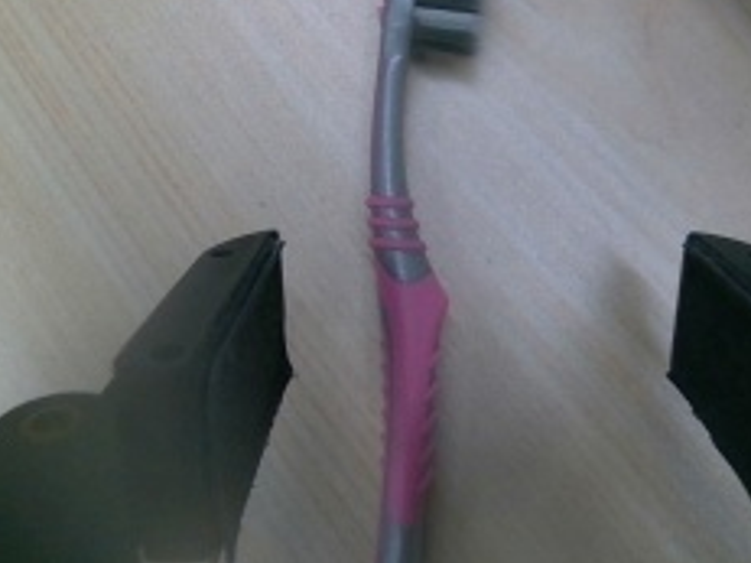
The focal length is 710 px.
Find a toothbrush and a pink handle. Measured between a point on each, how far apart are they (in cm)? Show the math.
Toothbrush: at (430, 14), depth ≈ 12.2 cm
Pink handle: at (411, 301), depth ≈ 11.4 cm
Offset across the image ≈ 4.9 cm
Depth offset = 12.2 - 11.4 = 0.8 cm
Total distance = √(offset across the image² + depth offset²) = √(4.9² + 0.8²) = 5.0 cm
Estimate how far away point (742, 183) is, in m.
0.12
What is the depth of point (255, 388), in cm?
8.4
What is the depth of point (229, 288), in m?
0.08
